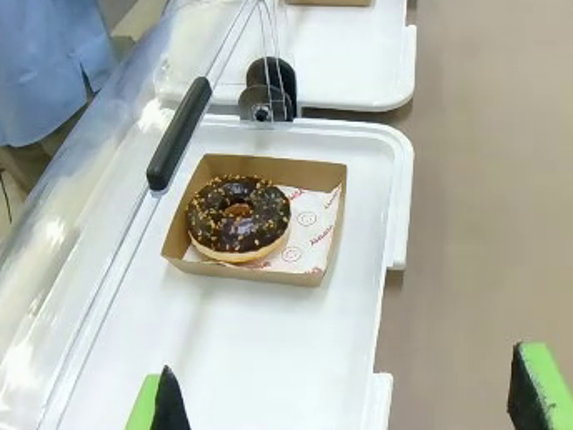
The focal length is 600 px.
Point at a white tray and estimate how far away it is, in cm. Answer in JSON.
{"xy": [272, 360], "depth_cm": 45.2}
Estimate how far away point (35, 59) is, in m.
0.769
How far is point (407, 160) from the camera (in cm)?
59.1
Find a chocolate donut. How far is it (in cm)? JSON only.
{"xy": [239, 212], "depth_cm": 54.5}
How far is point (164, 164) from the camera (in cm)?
34.1
